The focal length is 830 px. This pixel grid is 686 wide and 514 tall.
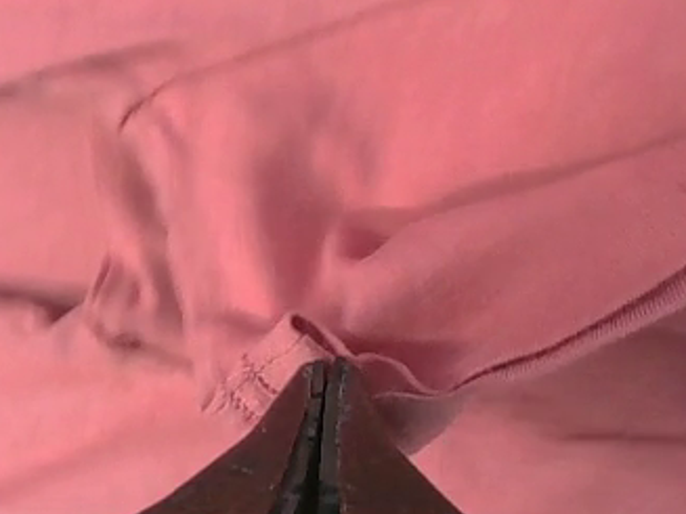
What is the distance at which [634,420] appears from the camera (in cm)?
17.2

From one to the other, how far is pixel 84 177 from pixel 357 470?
0.473 ft

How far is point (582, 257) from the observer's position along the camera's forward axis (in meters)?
0.15

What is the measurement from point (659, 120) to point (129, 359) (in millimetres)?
138

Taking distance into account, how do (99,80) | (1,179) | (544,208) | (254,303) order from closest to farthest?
1. (544,208)
2. (254,303)
3. (99,80)
4. (1,179)

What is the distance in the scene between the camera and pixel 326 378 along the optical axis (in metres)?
0.14

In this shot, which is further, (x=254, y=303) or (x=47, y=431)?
(x=47, y=431)

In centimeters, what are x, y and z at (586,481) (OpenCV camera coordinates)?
(5.3, 4.9, 17.8)

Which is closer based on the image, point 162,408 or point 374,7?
point 374,7

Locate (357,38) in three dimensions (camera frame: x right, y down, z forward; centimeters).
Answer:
(0.3, -4.7, 18.0)

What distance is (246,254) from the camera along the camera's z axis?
0.18 meters

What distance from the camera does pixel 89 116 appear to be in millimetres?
210

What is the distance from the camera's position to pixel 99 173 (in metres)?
0.21

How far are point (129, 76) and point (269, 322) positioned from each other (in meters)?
0.07

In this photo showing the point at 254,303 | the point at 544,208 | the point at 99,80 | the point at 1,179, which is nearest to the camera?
the point at 544,208

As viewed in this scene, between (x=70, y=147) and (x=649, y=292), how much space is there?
0.479ft

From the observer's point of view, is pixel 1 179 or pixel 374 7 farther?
pixel 1 179

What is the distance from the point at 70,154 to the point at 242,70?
0.187ft

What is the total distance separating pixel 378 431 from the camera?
11.0cm

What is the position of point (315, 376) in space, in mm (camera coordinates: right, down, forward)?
(-5, 20, 140)

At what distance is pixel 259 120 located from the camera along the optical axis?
0.18 metres

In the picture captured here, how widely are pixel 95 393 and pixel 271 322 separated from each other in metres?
0.07

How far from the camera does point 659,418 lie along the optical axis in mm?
170
